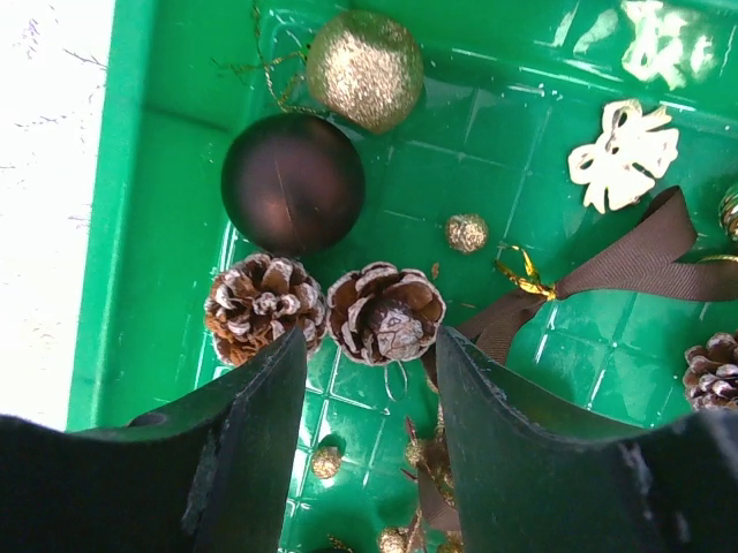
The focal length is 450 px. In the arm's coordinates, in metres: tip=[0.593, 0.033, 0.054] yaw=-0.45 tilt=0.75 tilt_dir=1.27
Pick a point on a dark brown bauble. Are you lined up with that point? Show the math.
Dark brown bauble: pixel (293, 172)
Spot straight below the gripper: (369, 338)
Offset right in the picture: about -0.020 m
Offset up in the picture: about 0.054 m
Picture right, in the arm's axes = (cos(yaw), sin(yaw)) = (cos(-0.45), sin(-0.45)) = (0.900, -0.435)
Picture up, in the arm's axes = (-sin(yaw), cos(yaw)) = (0.435, 0.900)
Move = offset right * picture right + offset up * picture up = -0.020 * (0.900, -0.435) + 0.054 * (0.435, 0.900) = (0.005, 0.057) m
Target = tip + move = (0.593, 0.033) + (0.005, 0.057) = (0.598, 0.090) m
Distance to move = sqrt(0.005^2 + 0.057^2) = 0.057 m
Lined up (within 0.02 m)? 0.057 >= 0.02, so no
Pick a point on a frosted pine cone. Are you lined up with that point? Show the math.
Frosted pine cone: pixel (385, 310)
Spot straight below the gripper: (369, 338)
Offset right in the picture: about 0.005 m
Offset up in the picture: about 0.009 m
Picture right, in the arm's axes = (cos(yaw), sin(yaw)) = (cos(-0.45), sin(-0.45)) = (0.900, -0.435)
Picture up, in the arm's axes = (-sin(yaw), cos(yaw)) = (0.435, 0.900)
Move = offset right * picture right + offset up * picture up = 0.005 * (0.900, -0.435) + 0.009 * (0.435, 0.900) = (0.008, 0.006) m
Target = tip + move = (0.593, 0.033) + (0.008, 0.006) = (0.601, 0.039) m
Distance to move = sqrt(0.008^2 + 0.006^2) = 0.010 m
Lined up (within 0.02 m)? 0.010 < 0.02, so yes
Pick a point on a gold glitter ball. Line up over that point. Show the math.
Gold glitter ball: pixel (364, 60)
Spot straight below the gripper: (369, 338)
Offset right in the picture: about 0.001 m
Offset up in the picture: about 0.085 m
Picture right, in the arm's axes = (cos(yaw), sin(yaw)) = (cos(-0.45), sin(-0.45)) = (0.900, -0.435)
Picture up, in the arm's axes = (-sin(yaw), cos(yaw)) = (0.435, 0.900)
Move = offset right * picture right + offset up * picture up = 0.001 * (0.900, -0.435) + 0.085 * (0.435, 0.900) = (0.038, 0.076) m
Target = tip + move = (0.593, 0.033) + (0.038, 0.076) = (0.631, 0.109) m
Distance to move = sqrt(0.038^2 + 0.076^2) = 0.085 m
Lined up already (within 0.02 m)? 0.085 >= 0.02, so no
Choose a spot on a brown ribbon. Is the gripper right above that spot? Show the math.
Brown ribbon: pixel (639, 264)
Spot straight below the gripper: (369, 338)
Offset right in the picture: about 0.090 m
Offset up in the picture: about 0.025 m
Picture right, in the arm's axes = (cos(yaw), sin(yaw)) = (cos(-0.45), sin(-0.45)) = (0.900, -0.435)
Picture up, in the arm's axes = (-sin(yaw), cos(yaw)) = (0.435, 0.900)
Move = offset right * picture right + offset up * picture up = 0.090 * (0.900, -0.435) + 0.025 * (0.435, 0.900) = (0.092, -0.017) m
Target = tip + move = (0.593, 0.033) + (0.092, -0.017) = (0.685, 0.016) m
Distance to move = sqrt(0.092^2 + (-0.017)^2) = 0.094 m
Lined up (within 0.02 m)? 0.094 >= 0.02, so no
